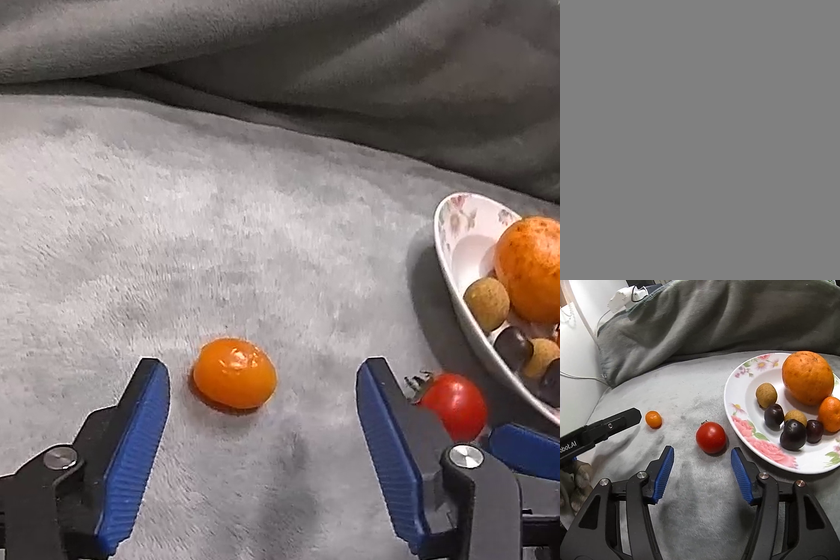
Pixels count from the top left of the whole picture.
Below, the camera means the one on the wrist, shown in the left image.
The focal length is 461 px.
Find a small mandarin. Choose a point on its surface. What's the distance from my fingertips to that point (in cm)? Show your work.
Where the fingertips would meet: at (262, 370), depth ~ 13.1 cm
Small mandarin: at (233, 373), depth ~ 14.7 cm
Forward = object depth - fingertip depth = 14.7 - 13.1 = 1.6 cm
Right of the fingertips ~ -0.9 cm
Down from the fingertips ~ 0.6 cm
Total distance = sqrt(forward**2 + right**2 + down**2) = sqrt(1.6**2 + (-0.9)**2 + 0.6**2) = 1.9 cm
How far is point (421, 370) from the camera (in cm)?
20.5
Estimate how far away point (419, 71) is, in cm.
28.5
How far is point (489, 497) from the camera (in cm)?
6.3
